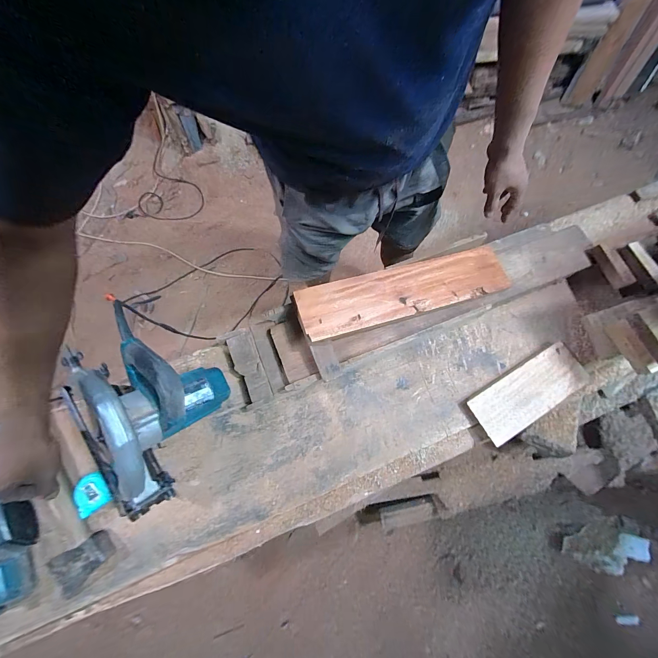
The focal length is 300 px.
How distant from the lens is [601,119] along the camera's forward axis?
1663 mm

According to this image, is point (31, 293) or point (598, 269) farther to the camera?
point (598, 269)

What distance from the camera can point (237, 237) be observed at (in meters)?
1.457

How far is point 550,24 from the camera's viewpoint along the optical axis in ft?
1.246

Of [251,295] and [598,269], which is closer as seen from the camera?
[598,269]

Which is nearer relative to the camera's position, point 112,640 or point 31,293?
point 31,293

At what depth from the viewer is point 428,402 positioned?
2.163 feet

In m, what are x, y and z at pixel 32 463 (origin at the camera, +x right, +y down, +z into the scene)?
(-0.377, 0.171, 0.380)

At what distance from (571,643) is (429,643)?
609mm

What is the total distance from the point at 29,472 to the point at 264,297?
3.458 feet

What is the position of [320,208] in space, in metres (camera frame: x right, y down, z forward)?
(-0.016, -0.227, 0.560)

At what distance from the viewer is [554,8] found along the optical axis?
37.0 centimetres

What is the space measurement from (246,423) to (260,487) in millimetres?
127

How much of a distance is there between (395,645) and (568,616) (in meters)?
0.775

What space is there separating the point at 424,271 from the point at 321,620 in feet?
5.107

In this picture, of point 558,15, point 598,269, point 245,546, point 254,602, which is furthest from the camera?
point 254,602

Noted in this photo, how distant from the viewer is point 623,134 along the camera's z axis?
1.660m

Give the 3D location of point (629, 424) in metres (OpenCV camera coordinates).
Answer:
(1.024, 0.324, 1.016)

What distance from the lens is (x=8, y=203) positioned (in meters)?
0.250

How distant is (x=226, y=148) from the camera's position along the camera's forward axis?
1509mm

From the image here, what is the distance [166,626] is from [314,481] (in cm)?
123.6

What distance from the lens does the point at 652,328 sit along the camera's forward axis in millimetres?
525

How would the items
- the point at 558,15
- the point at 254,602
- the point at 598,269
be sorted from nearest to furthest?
the point at 558,15
the point at 598,269
the point at 254,602
